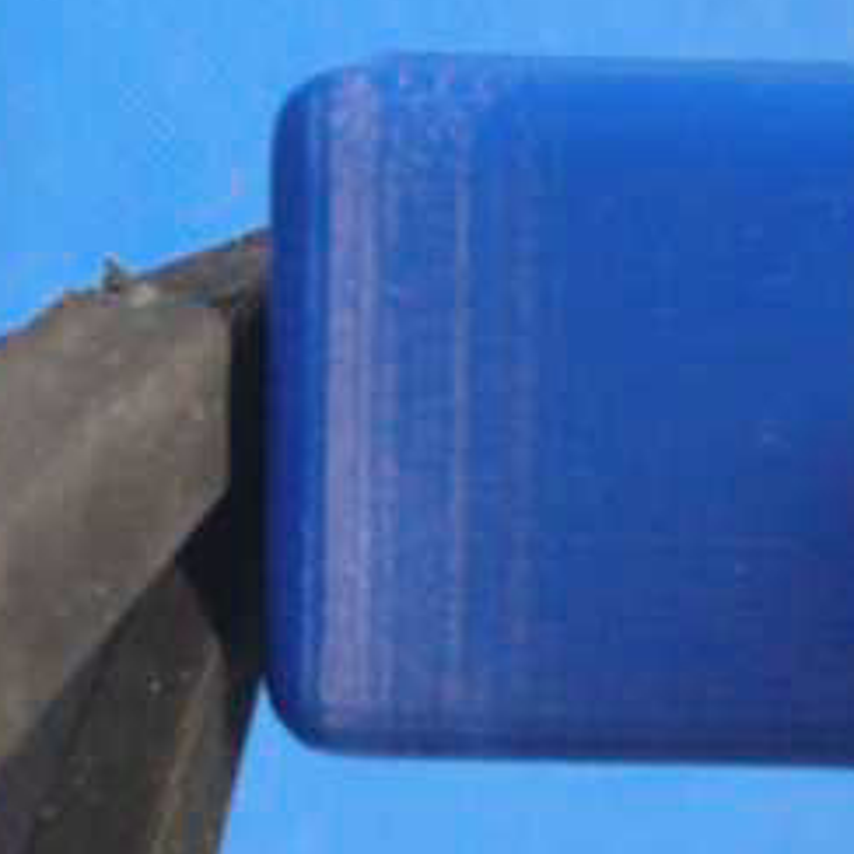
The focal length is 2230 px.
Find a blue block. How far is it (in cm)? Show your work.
Position in the image: (614, 404)
Edges: (601, 762), (618, 59)
Apparent size = sqrt((618 - 601)^2 + (762 - 59)^2) = 703 px
Actual size: about 4.0 cm
Depth = focal length * actual size / apparent size = 2230 * 4.0 / 703 = 12.7 cm
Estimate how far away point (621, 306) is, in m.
0.126
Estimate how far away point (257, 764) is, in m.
0.288
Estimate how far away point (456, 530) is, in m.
0.126
